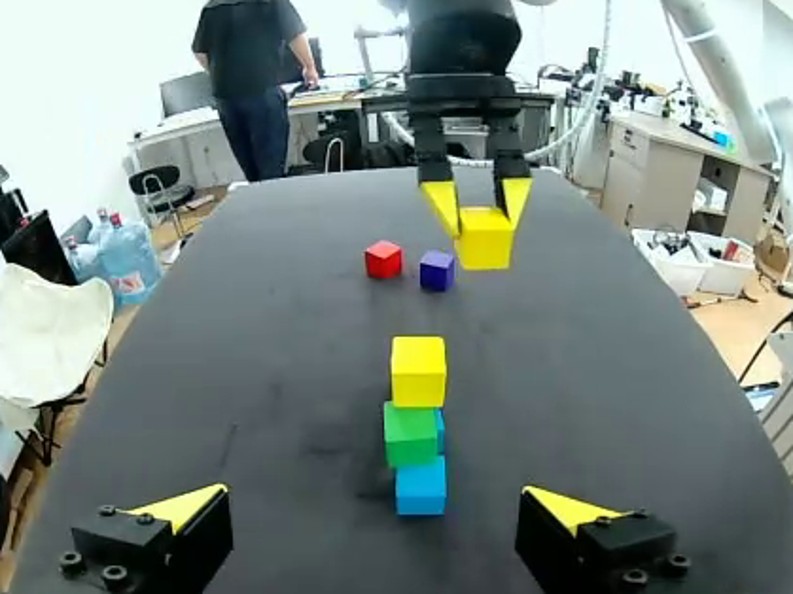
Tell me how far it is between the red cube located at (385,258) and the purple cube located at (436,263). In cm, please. 5.8 cm
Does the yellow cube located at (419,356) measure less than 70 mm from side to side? yep
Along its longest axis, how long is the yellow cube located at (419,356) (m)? 0.042 m
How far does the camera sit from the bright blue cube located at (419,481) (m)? 0.233 m
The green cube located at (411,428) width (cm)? 3.1 cm
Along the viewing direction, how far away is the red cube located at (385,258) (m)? 0.431 m
